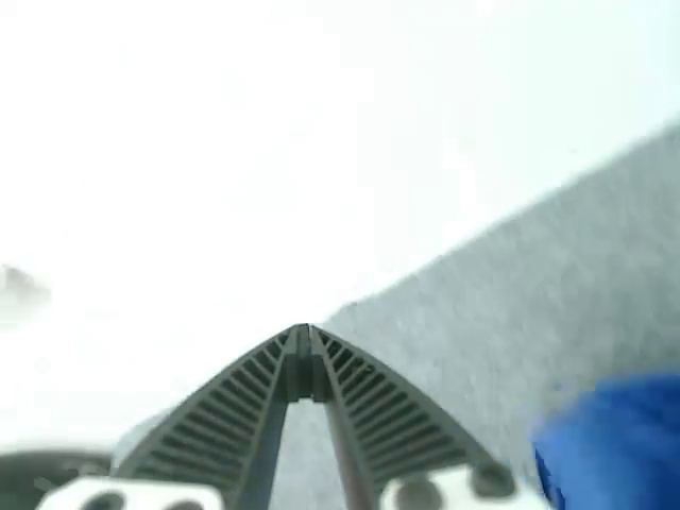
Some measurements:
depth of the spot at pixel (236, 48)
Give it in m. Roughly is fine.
I'd say 0.35 meters.
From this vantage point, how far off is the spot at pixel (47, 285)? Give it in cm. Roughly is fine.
That's 46 centimeters.
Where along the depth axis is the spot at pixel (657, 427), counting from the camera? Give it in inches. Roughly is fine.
Maybe 12 inches.
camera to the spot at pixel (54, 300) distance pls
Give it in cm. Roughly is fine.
Roughly 47 centimeters.
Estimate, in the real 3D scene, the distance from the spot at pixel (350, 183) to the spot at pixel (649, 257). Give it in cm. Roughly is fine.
Roughly 26 centimeters.
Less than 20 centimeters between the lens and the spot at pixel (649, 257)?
no
